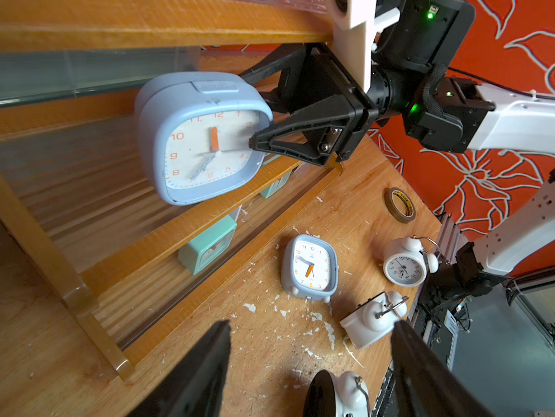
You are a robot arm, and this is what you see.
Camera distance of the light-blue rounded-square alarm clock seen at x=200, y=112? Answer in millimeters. approx. 140 millimeters
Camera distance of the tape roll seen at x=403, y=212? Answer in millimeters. approx. 670 millimeters
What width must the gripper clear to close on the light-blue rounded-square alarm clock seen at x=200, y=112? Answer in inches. approx. 3.1 inches
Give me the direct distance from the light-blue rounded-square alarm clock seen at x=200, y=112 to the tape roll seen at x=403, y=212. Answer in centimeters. approx. 63.0 centimeters
